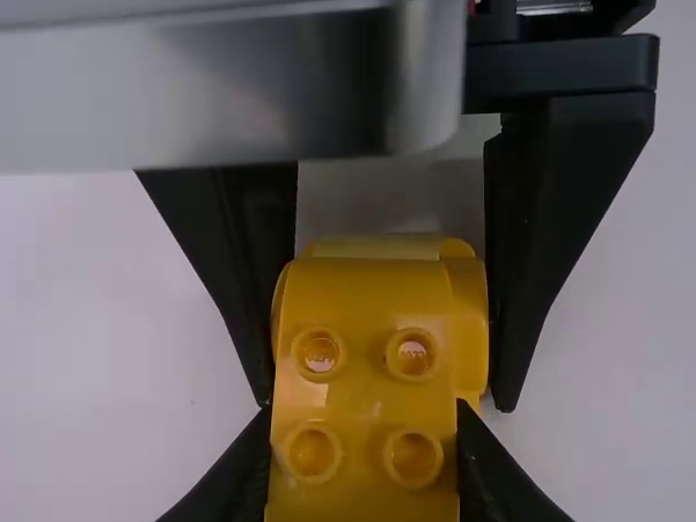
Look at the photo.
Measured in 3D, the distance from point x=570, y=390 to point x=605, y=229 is 4.9 centimeters.
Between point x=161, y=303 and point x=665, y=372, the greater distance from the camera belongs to point x=161, y=303.
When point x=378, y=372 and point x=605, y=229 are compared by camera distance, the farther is point x=605, y=229.
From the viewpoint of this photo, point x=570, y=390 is 12.1 centimeters away.
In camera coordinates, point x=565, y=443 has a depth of 11.7 centimeters.
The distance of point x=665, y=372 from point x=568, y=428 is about 3.0 centimeters.
